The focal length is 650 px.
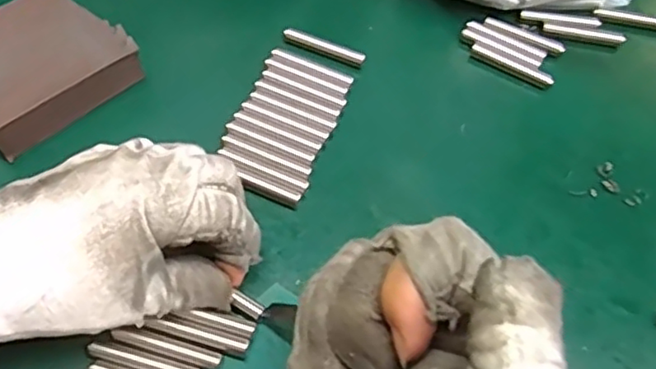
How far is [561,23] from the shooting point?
0.390m

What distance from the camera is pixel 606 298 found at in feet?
0.989

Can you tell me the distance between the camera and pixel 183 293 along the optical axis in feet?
0.861

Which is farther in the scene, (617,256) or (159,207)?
(617,256)

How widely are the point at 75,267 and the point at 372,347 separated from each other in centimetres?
11.1

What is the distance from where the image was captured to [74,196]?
23.8cm

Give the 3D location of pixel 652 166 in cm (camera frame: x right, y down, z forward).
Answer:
(17.0, -0.9, 34.0)

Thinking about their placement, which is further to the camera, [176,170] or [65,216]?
[176,170]

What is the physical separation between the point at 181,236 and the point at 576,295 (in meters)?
0.182

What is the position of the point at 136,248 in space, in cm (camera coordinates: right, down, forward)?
(-7.0, 2.3, 23.6)

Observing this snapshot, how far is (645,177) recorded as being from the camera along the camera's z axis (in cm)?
33.5

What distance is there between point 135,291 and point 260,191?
0.085 metres

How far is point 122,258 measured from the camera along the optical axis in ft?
0.769

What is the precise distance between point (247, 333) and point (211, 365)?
0.75 inches

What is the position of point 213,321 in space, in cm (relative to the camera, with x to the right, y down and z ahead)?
(-4.8, 5.8, 27.2)

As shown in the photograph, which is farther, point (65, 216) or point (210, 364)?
point (210, 364)

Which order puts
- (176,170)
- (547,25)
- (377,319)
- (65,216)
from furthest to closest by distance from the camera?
(547,25) → (176,170) → (65,216) → (377,319)

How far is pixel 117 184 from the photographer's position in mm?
241

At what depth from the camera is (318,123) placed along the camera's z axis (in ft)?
1.090

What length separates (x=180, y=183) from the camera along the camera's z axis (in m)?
0.254

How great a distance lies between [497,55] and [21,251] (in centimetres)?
26.9

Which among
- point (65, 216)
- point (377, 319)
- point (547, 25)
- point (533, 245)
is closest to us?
point (377, 319)

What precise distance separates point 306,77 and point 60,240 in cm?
16.8
